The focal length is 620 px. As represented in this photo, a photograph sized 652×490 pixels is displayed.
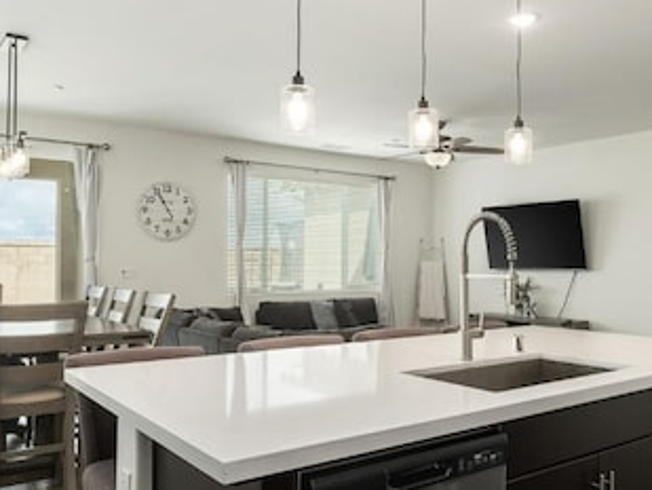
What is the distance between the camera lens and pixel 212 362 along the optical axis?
2.13 meters

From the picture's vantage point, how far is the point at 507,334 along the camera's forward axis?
10.1 ft

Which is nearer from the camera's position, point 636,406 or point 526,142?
point 636,406

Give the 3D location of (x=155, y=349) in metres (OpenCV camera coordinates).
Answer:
(-0.66, 0.40, 2.37)

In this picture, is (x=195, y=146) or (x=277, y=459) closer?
(x=277, y=459)

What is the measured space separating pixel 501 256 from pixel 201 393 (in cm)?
676

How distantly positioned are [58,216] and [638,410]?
5.48 m

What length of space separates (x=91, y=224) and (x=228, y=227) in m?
1.56

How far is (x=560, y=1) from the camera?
329 cm

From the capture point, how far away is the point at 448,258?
8.62 metres

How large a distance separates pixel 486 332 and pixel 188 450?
2106 mm

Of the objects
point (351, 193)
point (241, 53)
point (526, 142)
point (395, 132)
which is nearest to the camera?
point (526, 142)

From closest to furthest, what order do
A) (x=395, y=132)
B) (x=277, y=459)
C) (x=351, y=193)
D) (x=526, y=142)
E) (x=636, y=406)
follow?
(x=277, y=459)
(x=636, y=406)
(x=526, y=142)
(x=395, y=132)
(x=351, y=193)

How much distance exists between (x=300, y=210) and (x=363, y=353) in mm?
5367

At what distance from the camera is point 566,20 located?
3.54m

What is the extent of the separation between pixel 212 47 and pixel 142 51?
1.59 ft

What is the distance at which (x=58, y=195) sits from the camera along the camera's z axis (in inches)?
238

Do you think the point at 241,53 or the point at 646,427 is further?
the point at 241,53

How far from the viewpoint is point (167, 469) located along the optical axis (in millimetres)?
1541

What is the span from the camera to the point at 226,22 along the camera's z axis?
3.59 metres

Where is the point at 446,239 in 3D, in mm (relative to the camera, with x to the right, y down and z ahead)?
(1680, -62, 8768)

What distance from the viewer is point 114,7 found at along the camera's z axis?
338 centimetres

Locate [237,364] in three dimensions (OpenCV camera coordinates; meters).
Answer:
(-0.30, 0.41, 2.11)
